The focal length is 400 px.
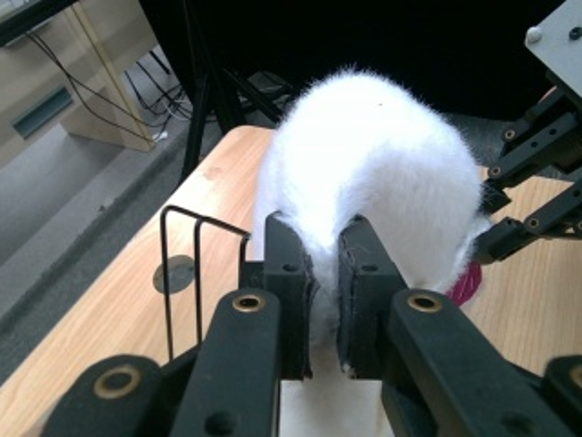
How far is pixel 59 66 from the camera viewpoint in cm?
120.5

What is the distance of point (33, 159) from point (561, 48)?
202.4 centimetres

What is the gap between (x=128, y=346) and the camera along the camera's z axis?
37.0 cm

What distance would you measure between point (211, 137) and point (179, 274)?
1306 mm

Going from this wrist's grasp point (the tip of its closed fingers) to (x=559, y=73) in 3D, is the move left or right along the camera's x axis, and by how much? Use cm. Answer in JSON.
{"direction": "right", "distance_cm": 10.2}

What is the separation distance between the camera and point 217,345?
0.198 feet

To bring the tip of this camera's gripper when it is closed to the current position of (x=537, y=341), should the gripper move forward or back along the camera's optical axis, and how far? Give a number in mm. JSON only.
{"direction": "forward", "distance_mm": 198}

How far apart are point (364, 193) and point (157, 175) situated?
149.0 centimetres

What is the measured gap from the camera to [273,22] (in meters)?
1.372

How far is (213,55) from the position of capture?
4.164 ft

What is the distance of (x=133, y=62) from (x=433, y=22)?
1055 mm

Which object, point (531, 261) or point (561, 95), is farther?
point (531, 261)

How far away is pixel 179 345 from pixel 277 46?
1324mm

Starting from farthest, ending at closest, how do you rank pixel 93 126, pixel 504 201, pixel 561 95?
pixel 93 126
pixel 504 201
pixel 561 95

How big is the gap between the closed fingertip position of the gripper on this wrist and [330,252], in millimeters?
22

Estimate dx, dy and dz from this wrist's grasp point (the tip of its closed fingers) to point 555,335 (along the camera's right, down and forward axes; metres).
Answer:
(0.200, 0.083, 0.198)

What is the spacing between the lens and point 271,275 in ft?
0.254

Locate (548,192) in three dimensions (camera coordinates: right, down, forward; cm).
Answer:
(25.5, -2.6, 40.2)

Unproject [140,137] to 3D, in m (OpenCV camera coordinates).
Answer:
(-0.600, -0.323, 1.547)

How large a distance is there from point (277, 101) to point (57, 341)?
145.0cm

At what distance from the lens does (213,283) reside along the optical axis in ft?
1.318

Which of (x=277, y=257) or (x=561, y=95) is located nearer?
(x=277, y=257)

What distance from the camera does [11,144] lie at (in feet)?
3.794

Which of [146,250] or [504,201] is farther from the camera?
[146,250]

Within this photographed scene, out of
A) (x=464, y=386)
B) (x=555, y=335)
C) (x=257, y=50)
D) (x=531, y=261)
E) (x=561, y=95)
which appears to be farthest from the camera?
(x=257, y=50)

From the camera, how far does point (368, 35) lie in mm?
1253

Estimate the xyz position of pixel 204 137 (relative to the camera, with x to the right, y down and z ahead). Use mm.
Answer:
(-367, -343, 1658)
